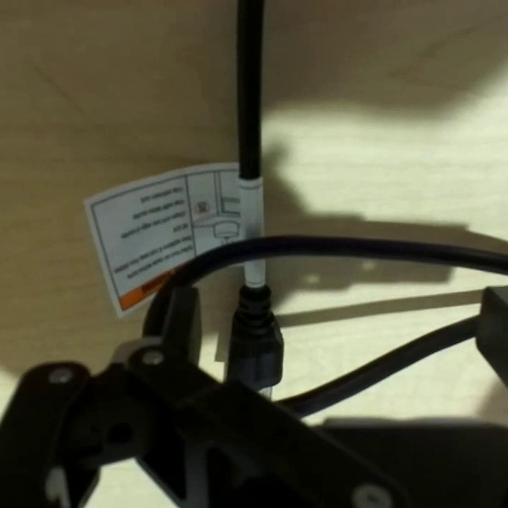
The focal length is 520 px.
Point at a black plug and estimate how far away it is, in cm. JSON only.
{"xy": [257, 341], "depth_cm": 20.2}
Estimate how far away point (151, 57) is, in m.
0.165
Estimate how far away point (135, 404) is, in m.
0.111
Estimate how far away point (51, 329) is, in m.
0.227
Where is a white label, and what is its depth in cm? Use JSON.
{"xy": [163, 217], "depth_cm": 19.1}
